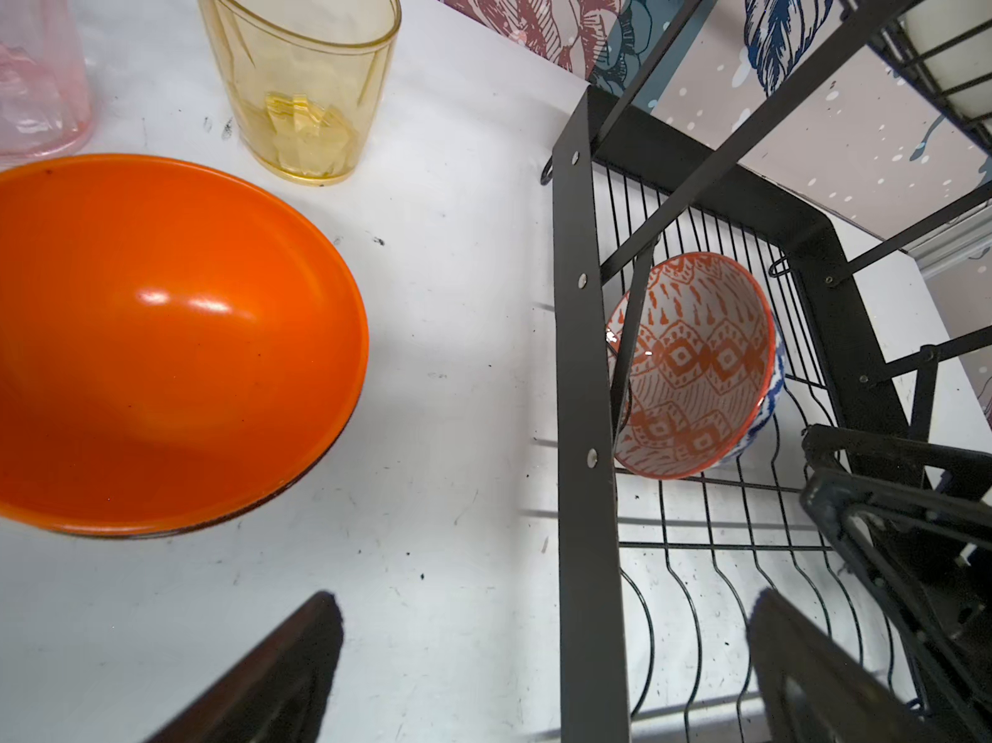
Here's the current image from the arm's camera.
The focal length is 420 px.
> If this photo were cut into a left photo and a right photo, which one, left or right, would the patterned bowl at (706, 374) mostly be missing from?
left
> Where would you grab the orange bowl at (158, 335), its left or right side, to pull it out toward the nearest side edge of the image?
left
